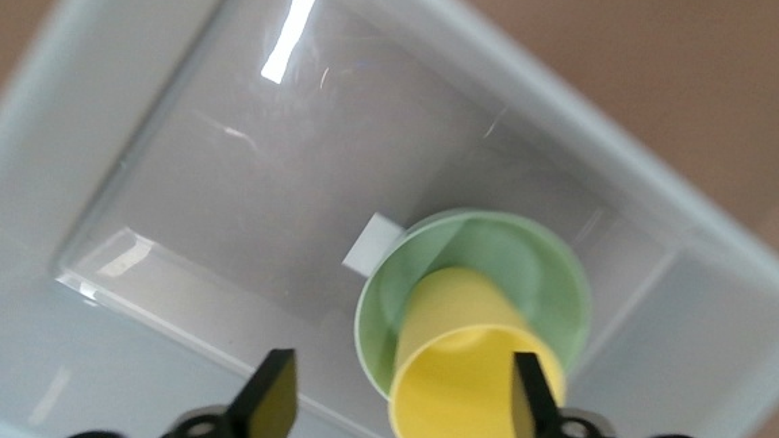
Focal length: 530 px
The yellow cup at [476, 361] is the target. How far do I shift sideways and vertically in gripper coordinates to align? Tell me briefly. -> Go 3.1 centimeters right and 4.7 centimeters down.
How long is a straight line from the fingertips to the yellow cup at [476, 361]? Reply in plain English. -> Straight-line range from the fingertips to the yellow cup at [476, 361]: 12.5 centimeters.
